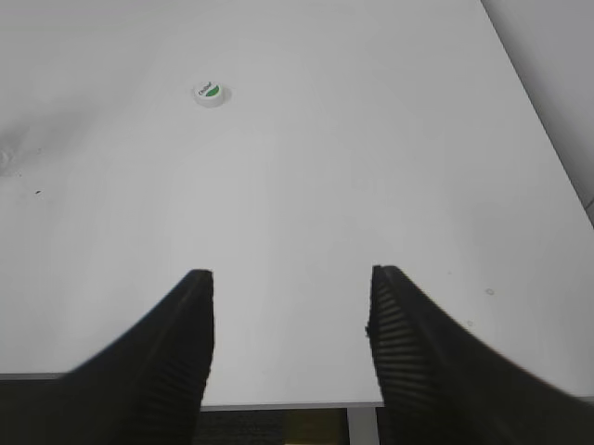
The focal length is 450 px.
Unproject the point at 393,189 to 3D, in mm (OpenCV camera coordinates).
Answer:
(91, -15, 441)

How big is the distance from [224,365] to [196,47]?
386 millimetres

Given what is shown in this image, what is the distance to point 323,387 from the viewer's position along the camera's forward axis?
331 millimetres

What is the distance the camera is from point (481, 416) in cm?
6.1

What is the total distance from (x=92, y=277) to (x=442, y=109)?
1.290 feet

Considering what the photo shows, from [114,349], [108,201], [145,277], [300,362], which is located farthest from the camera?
[108,201]

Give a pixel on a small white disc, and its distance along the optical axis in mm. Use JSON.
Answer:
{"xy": [211, 93], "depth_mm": 496}

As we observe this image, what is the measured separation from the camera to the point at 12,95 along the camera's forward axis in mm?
488

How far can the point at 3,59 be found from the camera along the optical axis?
52.0 cm

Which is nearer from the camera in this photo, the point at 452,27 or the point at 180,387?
the point at 180,387

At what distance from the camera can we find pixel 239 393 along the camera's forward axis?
0.326m

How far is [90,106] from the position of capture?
1.596ft

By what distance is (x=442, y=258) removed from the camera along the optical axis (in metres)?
0.400

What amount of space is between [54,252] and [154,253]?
0.081 meters

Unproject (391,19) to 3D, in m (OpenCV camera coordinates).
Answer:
(0.122, -0.249, 0.612)

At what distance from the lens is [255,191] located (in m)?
0.432

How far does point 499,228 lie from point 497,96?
7.36 inches
